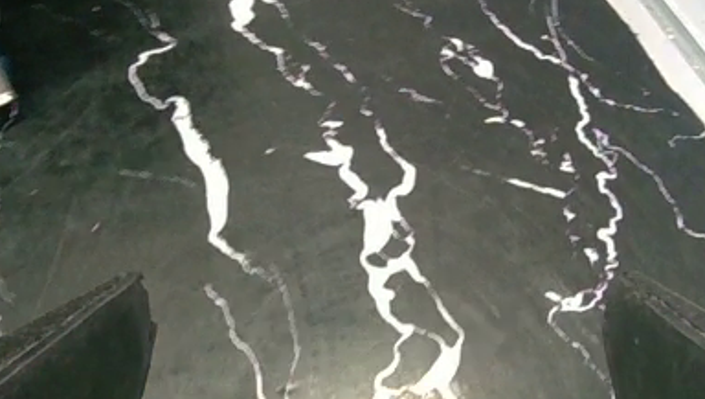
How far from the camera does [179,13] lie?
0.875ft

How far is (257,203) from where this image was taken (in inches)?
9.35

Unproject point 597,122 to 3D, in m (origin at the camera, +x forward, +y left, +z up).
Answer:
(0.250, -0.078, 0.025)

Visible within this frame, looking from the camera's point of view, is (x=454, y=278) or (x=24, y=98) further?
(x=24, y=98)

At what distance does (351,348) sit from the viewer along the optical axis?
0.720 ft

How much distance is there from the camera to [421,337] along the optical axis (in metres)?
0.22

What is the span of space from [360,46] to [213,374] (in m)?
0.11

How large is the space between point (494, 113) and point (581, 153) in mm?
30

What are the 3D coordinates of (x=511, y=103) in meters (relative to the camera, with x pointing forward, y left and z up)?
(0.252, -0.051, 0.030)

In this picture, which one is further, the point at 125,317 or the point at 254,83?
the point at 254,83

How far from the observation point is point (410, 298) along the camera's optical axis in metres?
0.23

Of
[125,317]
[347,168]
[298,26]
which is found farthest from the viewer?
[298,26]

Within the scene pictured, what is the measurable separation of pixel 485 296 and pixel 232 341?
0.07 meters

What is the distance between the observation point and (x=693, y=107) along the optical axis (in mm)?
257

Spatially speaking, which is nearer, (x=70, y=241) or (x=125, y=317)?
(x=125, y=317)

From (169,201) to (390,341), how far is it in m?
0.08

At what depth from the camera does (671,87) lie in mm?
255

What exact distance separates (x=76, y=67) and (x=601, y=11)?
17.5cm

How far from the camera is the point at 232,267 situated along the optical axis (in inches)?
9.02

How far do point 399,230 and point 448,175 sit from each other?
0.078 ft

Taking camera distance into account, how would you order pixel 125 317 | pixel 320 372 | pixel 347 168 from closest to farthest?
pixel 125 317
pixel 320 372
pixel 347 168

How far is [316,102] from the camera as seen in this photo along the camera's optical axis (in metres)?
0.25

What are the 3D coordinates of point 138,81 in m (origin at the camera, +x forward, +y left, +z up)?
(0.255, 0.068, 0.037)
